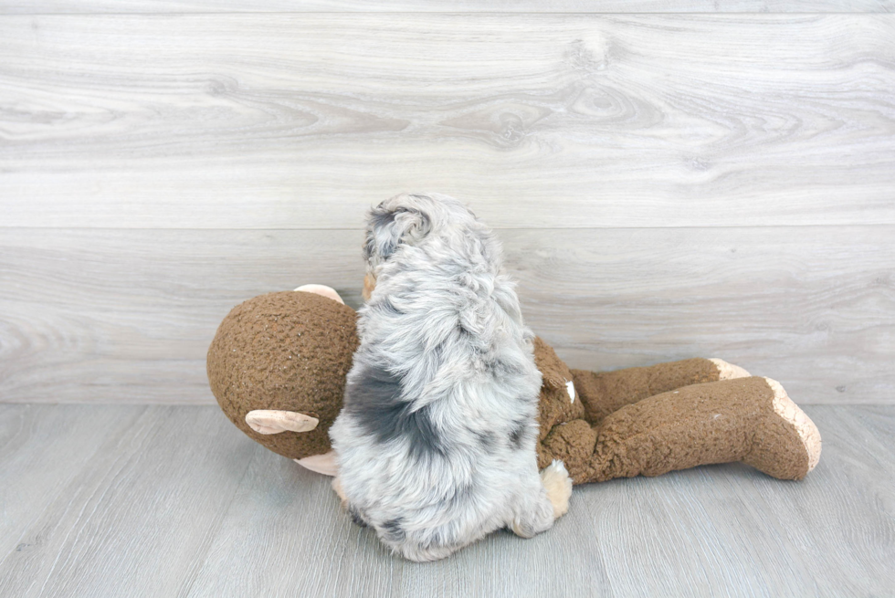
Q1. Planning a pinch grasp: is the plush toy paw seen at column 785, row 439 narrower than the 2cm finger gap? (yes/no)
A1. no

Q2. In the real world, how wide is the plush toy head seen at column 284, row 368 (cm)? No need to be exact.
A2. Probably around 12cm.

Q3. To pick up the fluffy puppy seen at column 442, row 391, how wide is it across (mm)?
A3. Around 127mm, I'd say.

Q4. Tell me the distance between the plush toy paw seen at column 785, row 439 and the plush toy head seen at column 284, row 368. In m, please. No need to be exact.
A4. It comes to 0.38m.

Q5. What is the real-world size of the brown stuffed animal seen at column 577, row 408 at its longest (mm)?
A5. 473mm, roughly.

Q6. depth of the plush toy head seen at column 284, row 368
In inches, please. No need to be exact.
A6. Somewhere near 22in.

